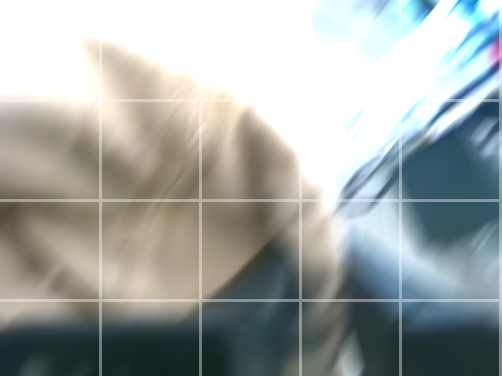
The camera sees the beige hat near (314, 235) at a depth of 0.09 m.
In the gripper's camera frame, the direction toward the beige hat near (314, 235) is up.
